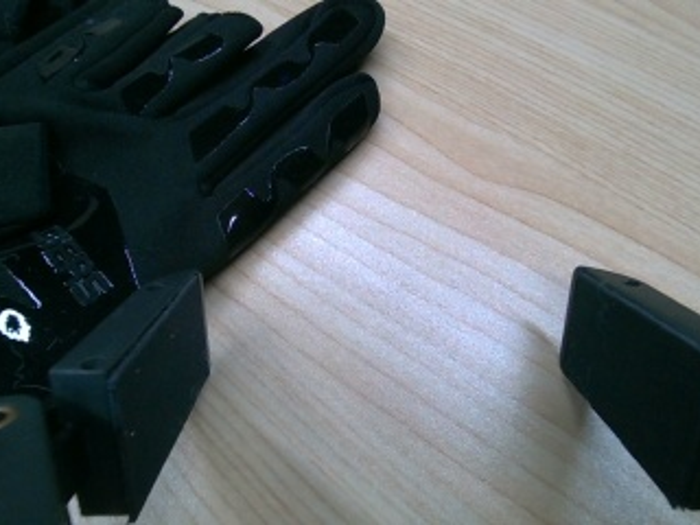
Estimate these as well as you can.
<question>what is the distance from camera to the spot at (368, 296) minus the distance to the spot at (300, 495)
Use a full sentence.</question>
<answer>Depth-wise, the spot at (368, 296) exceeds the spot at (300, 495) by 2.0 centimeters.</answer>
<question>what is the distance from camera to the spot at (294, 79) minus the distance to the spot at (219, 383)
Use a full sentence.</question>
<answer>Depth-wise, the spot at (294, 79) exceeds the spot at (219, 383) by 2.8 centimeters.</answer>
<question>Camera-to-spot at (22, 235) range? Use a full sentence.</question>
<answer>The distance from the camera to the spot at (22, 235) is 10.6 centimeters.</answer>
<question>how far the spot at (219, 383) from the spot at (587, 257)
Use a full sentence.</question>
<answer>The spot at (219, 383) and the spot at (587, 257) sit about 9.2 centimeters from each other.</answer>
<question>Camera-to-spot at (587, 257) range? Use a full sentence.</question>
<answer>The distance from the camera to the spot at (587, 257) is 11.8 centimeters.</answer>
